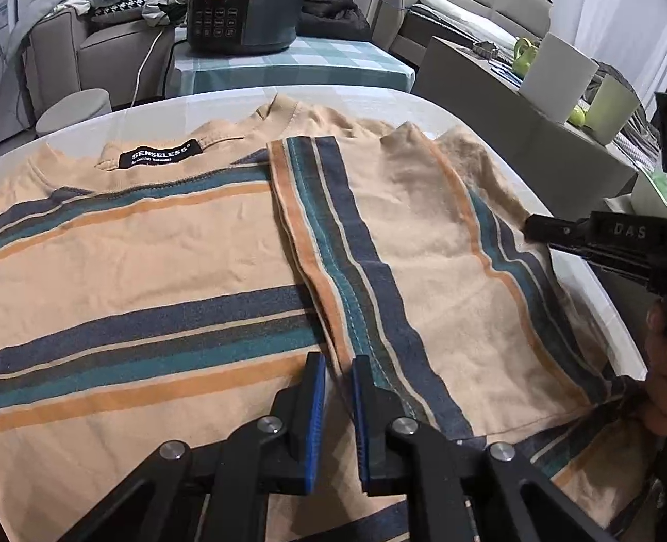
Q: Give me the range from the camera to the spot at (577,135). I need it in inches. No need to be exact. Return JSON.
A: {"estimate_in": 15}
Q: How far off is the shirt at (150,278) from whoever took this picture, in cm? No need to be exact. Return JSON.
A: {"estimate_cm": 13}
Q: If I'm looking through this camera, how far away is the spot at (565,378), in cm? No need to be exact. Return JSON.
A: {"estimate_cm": 14}
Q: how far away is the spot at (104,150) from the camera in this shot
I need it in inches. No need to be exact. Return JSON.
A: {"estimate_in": 7}
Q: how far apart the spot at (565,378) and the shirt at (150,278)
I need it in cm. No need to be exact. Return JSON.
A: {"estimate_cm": 23}
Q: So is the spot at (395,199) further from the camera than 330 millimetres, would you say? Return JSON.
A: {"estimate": false}
